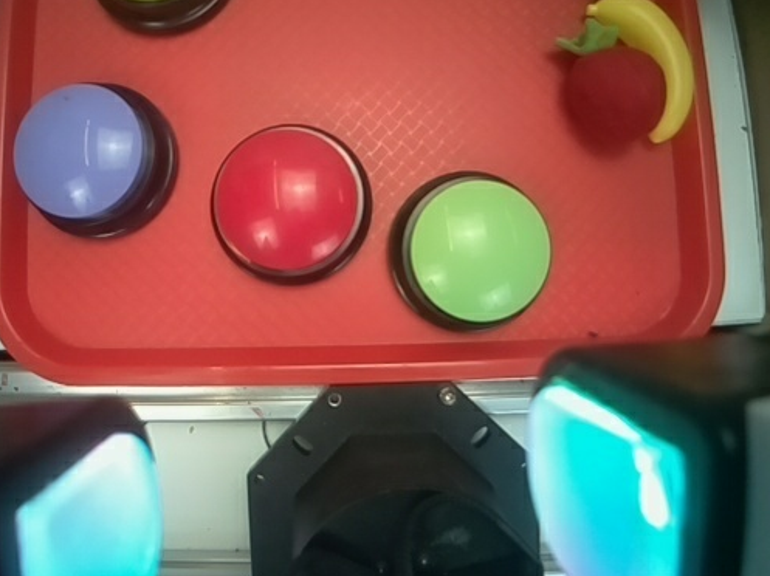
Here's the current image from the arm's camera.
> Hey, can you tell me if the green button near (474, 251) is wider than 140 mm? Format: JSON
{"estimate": false}
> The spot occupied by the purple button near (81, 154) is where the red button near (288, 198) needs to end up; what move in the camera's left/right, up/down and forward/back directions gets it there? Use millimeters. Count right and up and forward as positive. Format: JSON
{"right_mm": -105, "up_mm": 23, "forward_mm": 1}
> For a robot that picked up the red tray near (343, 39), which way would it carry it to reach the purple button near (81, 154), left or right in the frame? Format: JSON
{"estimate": "left"}
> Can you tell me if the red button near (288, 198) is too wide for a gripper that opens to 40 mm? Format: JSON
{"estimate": true}
